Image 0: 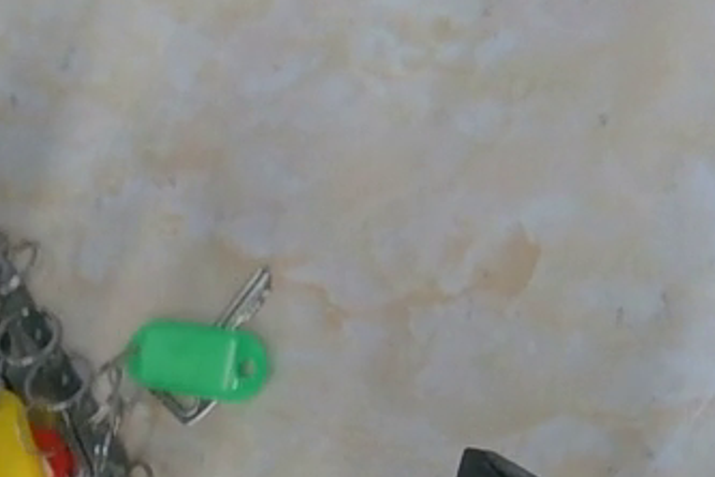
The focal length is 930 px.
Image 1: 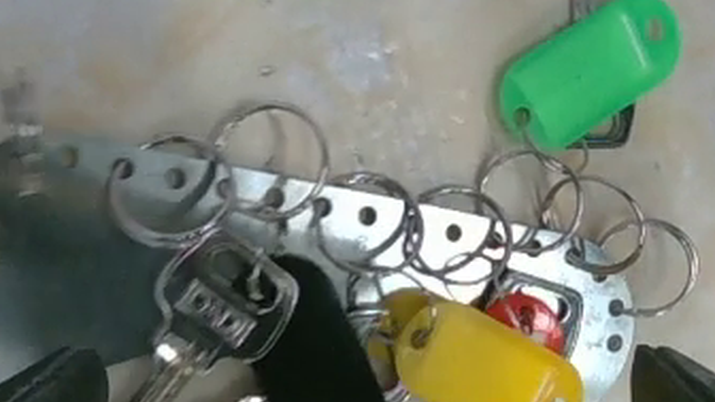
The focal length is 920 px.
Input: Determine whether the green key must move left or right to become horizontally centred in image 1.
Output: left
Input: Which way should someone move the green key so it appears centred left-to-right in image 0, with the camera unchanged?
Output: right
